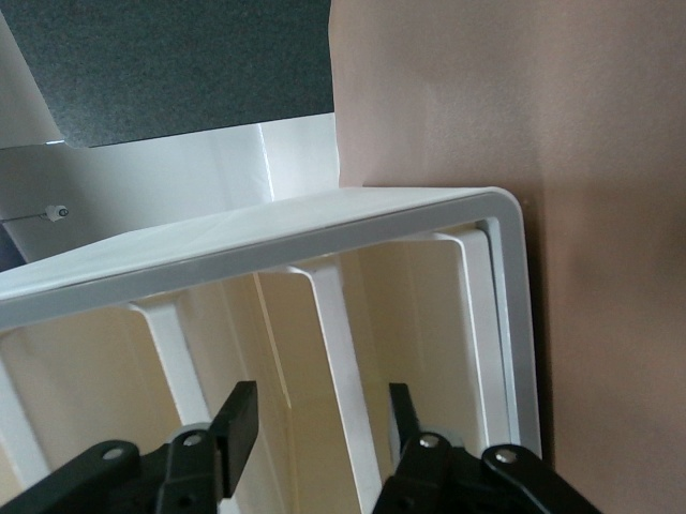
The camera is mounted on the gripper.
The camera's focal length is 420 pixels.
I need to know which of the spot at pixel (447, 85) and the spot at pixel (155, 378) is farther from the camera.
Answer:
spot at pixel (447, 85)
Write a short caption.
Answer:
A black gripper in front of a white unit with open compartments.
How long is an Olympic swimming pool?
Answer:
50 metres
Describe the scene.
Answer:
Two black gripper fingers reach up from the bottom edge toward a white, rounded-corner unit with pale dividers and a beige interior. A plain brownish surface fills the right side, and a dark, felt-like surface is at the top.
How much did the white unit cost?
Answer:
The photo doesn't show a price, so I can't tell.
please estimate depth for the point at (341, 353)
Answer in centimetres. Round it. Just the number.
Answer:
18
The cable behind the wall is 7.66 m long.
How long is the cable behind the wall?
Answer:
7.66 m
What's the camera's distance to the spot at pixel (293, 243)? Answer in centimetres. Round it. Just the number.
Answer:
16
